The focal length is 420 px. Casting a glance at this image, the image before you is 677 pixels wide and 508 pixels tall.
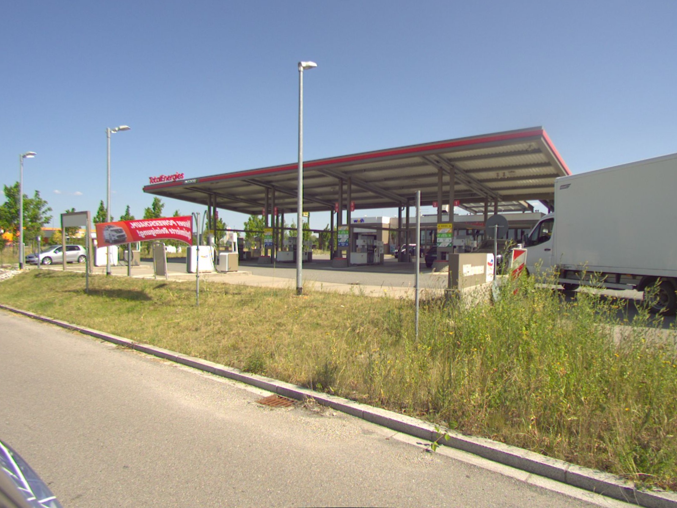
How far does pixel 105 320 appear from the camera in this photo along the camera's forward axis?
949 cm

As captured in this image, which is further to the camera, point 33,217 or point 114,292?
point 33,217

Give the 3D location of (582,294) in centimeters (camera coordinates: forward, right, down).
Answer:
(538, 315, 50)

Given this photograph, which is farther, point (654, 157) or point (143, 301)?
point (143, 301)

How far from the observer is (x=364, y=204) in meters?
37.3

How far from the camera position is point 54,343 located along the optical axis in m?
7.59

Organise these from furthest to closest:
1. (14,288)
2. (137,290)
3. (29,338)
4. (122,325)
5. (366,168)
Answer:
1. (366,168)
2. (14,288)
3. (137,290)
4. (122,325)
5. (29,338)

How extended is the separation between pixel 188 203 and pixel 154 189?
467 cm

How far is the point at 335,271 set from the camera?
23.9 meters

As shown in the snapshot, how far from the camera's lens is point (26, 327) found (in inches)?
371

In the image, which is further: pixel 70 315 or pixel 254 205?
pixel 254 205

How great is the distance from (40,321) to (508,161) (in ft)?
68.5

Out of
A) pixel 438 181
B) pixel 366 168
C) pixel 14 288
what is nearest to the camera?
pixel 14 288

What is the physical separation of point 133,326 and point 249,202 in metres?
30.8

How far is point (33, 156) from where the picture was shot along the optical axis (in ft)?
63.6

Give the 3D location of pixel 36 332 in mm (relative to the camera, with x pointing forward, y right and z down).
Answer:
(8824, -6212, 1565)

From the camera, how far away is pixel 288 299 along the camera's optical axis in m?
8.84

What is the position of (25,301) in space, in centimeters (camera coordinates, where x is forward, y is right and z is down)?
(1352, -986, 145)

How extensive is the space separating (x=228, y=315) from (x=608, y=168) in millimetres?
8828

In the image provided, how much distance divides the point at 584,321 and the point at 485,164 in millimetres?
19555

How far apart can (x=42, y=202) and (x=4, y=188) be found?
178 inches

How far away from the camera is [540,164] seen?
22152mm

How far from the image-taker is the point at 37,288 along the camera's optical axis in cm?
1541
